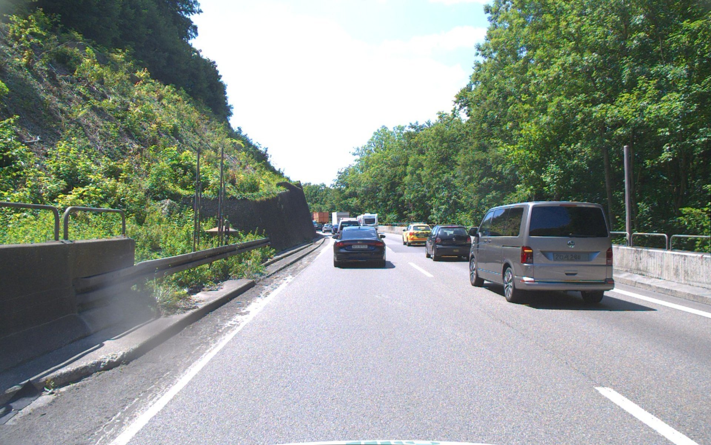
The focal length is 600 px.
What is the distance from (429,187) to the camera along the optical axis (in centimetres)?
7170

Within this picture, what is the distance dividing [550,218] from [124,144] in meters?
21.4

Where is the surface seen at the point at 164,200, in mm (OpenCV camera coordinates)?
(-7704, -674, 23403)

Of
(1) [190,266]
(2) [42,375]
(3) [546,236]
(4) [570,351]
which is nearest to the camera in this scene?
(2) [42,375]

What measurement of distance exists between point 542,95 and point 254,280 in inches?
812

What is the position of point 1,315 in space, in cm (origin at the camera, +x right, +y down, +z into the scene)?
(-329, 84, 547)

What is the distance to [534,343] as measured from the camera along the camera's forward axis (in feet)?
25.8

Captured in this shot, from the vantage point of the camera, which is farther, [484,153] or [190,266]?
[484,153]

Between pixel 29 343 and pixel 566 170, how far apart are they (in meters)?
30.2

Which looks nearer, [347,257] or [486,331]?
[486,331]

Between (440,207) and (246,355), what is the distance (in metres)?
70.1

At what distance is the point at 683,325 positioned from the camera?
9450 millimetres

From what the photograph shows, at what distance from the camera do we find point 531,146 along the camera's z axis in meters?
33.8

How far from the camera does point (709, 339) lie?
8.38 m

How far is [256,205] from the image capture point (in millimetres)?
26082

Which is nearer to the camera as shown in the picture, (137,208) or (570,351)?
(570,351)

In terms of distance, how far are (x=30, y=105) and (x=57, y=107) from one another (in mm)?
1687

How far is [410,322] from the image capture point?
955 centimetres

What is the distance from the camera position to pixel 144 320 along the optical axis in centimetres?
838

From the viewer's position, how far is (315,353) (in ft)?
23.6

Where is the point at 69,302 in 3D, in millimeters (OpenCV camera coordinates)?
(-3334, 903, 6818)

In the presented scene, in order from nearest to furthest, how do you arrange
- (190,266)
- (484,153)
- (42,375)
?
(42,375) < (190,266) < (484,153)

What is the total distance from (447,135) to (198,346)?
65.7m
